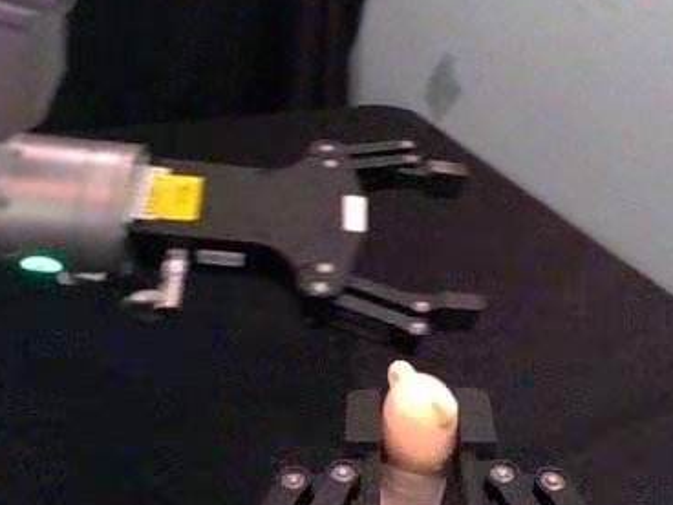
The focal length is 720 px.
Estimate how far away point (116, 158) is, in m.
0.296
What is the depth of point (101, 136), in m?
0.740
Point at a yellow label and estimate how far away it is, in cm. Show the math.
Location: (174, 193)
Edges: (148, 194), (201, 200)
Size in pixels = √((201 - 148)² + (200 - 194)²) = 53 px
Actual size ≈ 2.2 cm
Depth = focal length · actual size / size in pixels = 720 · 2.2 / 53 = 29.9 cm
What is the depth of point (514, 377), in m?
0.431
